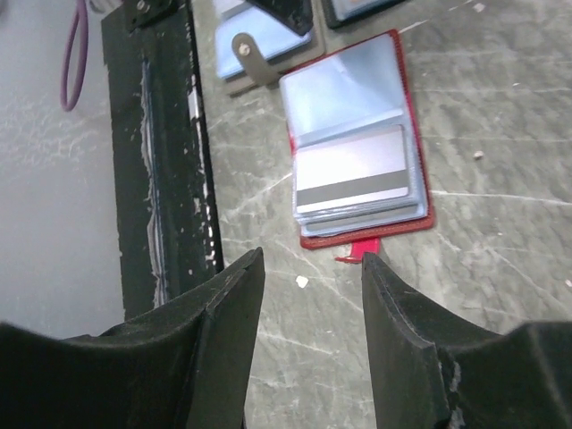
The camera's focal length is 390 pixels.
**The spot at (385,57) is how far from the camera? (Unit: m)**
Around 0.277 meters.

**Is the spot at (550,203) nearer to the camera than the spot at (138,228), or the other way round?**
The spot at (550,203).

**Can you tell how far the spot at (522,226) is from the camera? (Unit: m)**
Around 0.234 meters.

